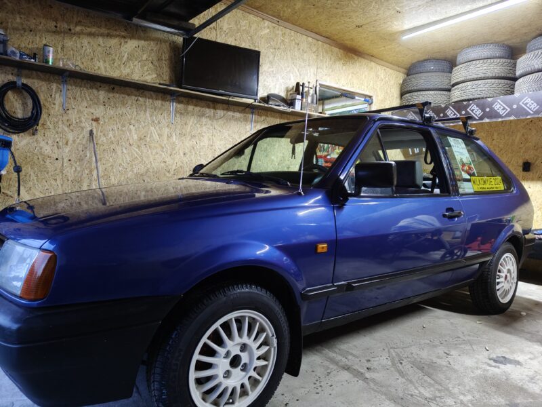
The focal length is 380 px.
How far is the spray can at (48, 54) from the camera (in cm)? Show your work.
Edge pixels: (48, 44), (47, 64)
True span ≈ 13.8 cm
Span in the image = √((48 − 47)² + (64 − 44)²) = 20 px
Distance = focal length × true span ÷ span in the image = 380 × 13.8 ÷ 20 = 262.2 cm
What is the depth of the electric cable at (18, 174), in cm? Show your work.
Edge pixels: (11, 149), (17, 202)
True span ≈ 35.9 cm
Span in the image = √((17 − 11)² + (202 − 149)²) = 53 px
Distance = focal length × true span ÷ span in the image = 380 × 35.9 ÷ 53 = 257.4 cm
